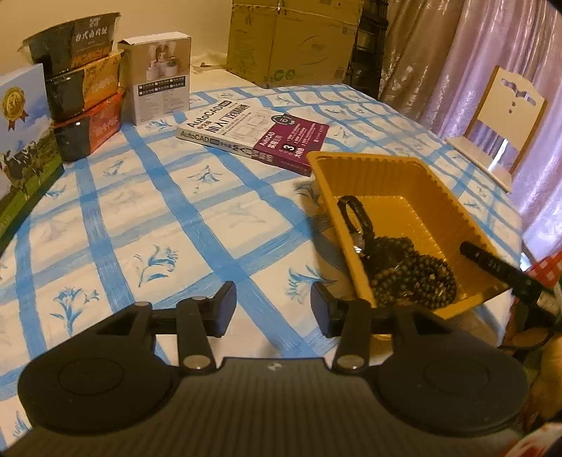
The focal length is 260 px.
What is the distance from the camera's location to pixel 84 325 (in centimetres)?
19.0

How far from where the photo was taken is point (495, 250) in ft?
0.784

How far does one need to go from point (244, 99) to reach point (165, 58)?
26.4cm

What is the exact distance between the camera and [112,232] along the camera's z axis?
0.901ft

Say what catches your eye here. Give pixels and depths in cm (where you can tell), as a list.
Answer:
- bench (183, 225): 30.1 cm
- black strap (354, 214)
- black bar (498, 269)
- yellow ribbed plastic tray (414, 182): 38.4 cm
- book (256, 135): 44.6 cm
- white carton (161, 77): 43.6 cm

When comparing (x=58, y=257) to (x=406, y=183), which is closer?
(x=58, y=257)

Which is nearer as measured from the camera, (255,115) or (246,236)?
(246,236)

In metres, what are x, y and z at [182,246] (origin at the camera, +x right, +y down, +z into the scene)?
(-0.102, 0.027, 0.279)

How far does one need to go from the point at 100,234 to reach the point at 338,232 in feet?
0.903

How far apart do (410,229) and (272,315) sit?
24.7 centimetres

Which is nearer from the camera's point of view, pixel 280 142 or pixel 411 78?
pixel 280 142

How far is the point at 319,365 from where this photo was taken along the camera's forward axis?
0.059 metres

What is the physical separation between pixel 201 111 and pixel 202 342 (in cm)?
51.0

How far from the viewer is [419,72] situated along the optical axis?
50.79 inches

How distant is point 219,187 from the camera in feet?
1.176

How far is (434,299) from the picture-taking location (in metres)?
0.226

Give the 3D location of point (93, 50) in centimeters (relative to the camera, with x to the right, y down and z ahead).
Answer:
(-30.2, -28.8, 28.6)

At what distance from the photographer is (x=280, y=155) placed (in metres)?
0.410
